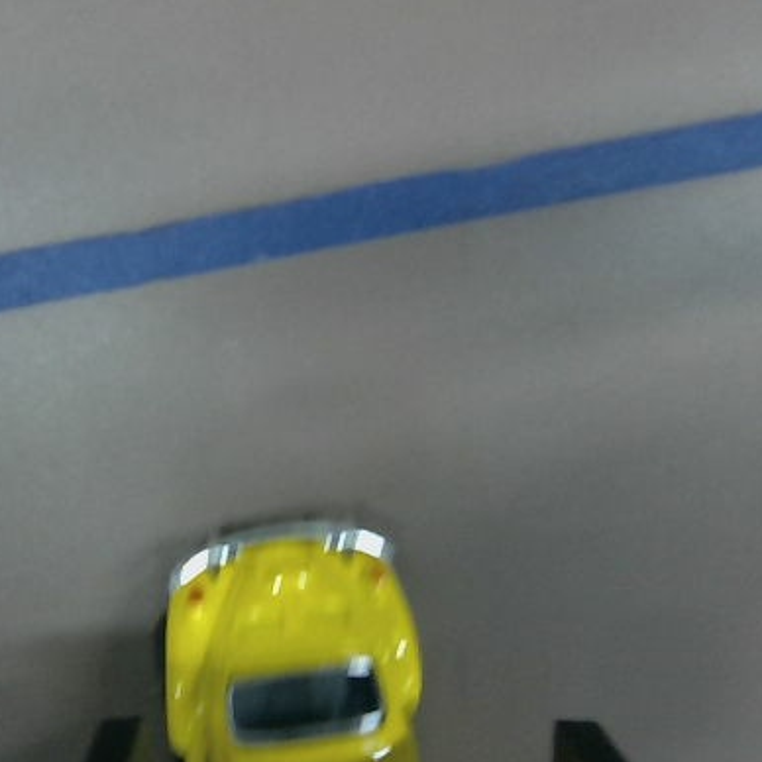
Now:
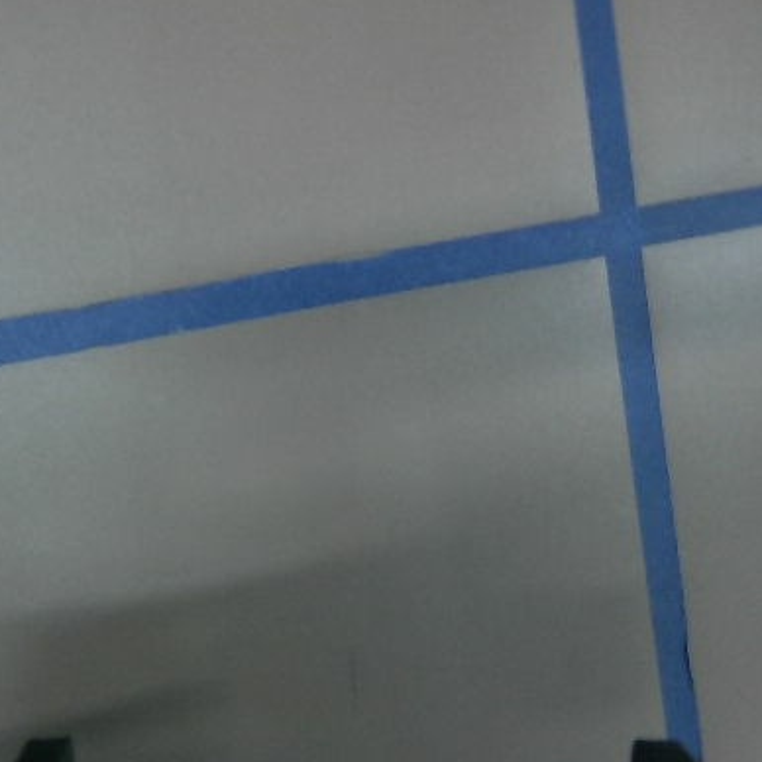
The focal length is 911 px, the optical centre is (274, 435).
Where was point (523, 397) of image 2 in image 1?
[683, 341]
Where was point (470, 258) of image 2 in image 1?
[623, 165]
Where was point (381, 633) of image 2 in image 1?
[502, 626]
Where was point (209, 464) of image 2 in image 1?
[296, 423]
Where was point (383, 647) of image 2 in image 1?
[504, 642]
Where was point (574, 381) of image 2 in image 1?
[747, 321]
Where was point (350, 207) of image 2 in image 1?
[474, 101]
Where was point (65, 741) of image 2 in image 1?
on the gripper
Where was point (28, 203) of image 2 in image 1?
[75, 99]
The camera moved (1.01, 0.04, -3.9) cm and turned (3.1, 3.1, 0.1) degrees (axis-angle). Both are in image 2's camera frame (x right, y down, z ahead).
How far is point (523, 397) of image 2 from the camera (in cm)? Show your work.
In image 1: (683, 341)
Lens distortion: small
Corrected for the turn = (683, 341) rotated by (-3.1, -3.1, -0.1) degrees = (623, 391)
Parallax in x = 623 - 523 = 100 px
Pixels from centre = 623 - 274 = 349 px
Depth = (focal length * move right - pixels from centre * move ahead) / parallax = (911 * 1.01 - 349 * (-3.9)) / 100 = (920.11 - (-1361.1)) / 100 = 2281.21 / 100 = 22.8 cm
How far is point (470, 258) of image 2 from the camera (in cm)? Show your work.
In image 1: (623, 165)
Lens distortion: small
Corrected for the turn = (623, 165) rotated by (-3.1, -3.1, -0.1) degrees = (563, 222)
Parallax in x = 563 - 470 = 93 px
Pixels from centre = 563 - 274 = 289 px
Depth = (focal length * move right - pixels from centre * move ahead) / parallax = (911 * 1.01 - 289 * (-3.9)) / 93 = (920.11 - (-1127.1)) / 93 = 2047.21 / 93 = 22.0 cm
